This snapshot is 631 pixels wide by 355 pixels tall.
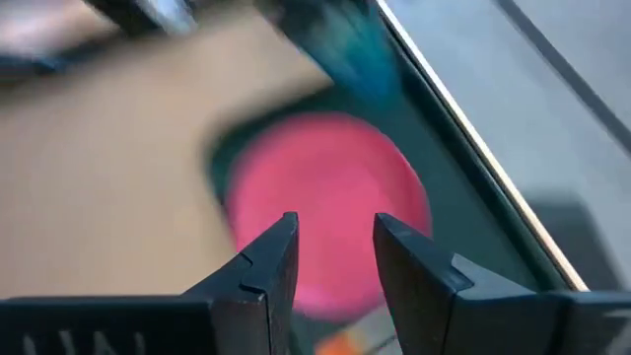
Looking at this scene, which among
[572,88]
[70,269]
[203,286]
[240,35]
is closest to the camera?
[203,286]

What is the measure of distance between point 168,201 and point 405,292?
0.464 meters

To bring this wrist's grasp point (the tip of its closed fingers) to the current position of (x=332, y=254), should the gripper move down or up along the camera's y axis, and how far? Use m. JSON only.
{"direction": "down", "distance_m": 0.086}

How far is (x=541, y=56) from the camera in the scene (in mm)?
1555

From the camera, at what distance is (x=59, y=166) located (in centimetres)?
49.9

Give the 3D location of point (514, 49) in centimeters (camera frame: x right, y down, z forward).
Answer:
(99.7, -64.1, 157.3)

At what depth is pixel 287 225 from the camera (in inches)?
3.64

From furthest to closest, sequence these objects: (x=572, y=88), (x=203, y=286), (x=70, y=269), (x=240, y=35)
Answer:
(x=572, y=88) → (x=240, y=35) → (x=70, y=269) → (x=203, y=286)

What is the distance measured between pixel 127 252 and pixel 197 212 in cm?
11.2

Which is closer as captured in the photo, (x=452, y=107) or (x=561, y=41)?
(x=452, y=107)

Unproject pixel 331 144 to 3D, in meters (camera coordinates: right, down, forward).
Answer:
(0.026, -0.050, 0.466)

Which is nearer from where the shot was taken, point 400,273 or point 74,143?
point 400,273

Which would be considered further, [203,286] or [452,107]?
[452,107]

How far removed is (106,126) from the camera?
0.518 m

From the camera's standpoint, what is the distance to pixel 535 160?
138.4 cm

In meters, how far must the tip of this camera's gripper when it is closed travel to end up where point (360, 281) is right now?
0.338

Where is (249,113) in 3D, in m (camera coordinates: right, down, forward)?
(-0.104, -0.104, 0.515)

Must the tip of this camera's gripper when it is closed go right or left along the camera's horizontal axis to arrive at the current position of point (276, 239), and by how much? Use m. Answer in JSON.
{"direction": "left", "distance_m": 0.020}

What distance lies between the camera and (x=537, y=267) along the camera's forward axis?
1.391 feet

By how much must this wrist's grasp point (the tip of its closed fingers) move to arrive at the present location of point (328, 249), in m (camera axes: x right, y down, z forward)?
(0.010, 0.080, 0.328)

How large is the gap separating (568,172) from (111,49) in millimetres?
1676

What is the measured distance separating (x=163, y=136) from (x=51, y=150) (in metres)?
0.182

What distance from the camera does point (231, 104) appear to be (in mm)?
523

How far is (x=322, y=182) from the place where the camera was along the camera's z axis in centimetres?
46.3

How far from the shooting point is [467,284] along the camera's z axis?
0.059 metres

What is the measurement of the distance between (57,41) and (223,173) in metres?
0.388

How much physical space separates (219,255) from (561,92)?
5.720 ft
